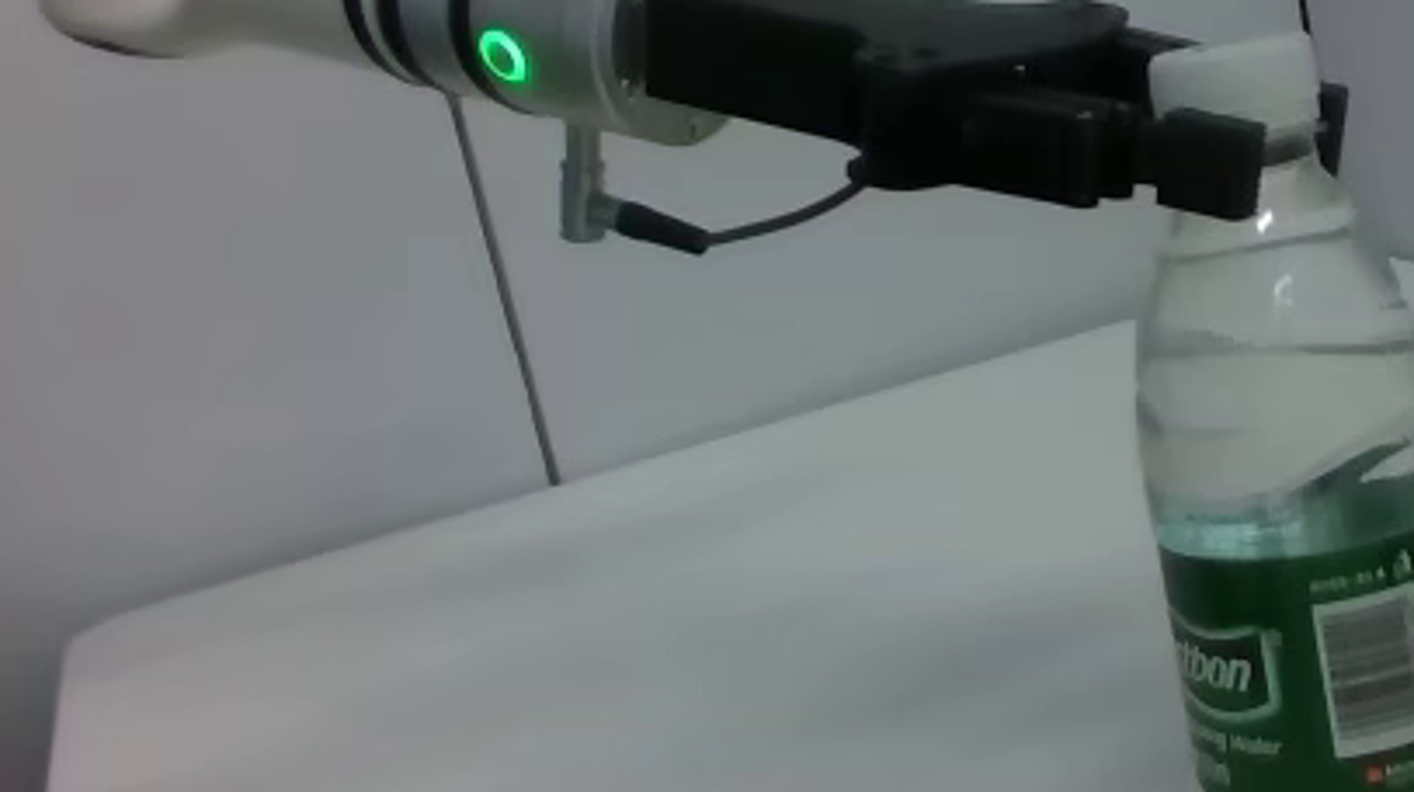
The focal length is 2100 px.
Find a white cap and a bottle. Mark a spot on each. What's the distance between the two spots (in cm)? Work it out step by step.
White cap: pixel (1259, 78), depth ≈ 39.0 cm
Bottle: pixel (1290, 435), depth ≈ 39.2 cm
Gap across the image ≈ 6.7 cm
Depth gap = 39.2 − 39.0 = 0.2 cm
Total distance = √(gap across the image² + depth gap²) = √(6.7² + 0.2²) = 6.7 cm
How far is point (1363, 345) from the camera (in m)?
0.395
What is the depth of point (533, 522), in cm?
85.0
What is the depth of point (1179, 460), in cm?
40.2
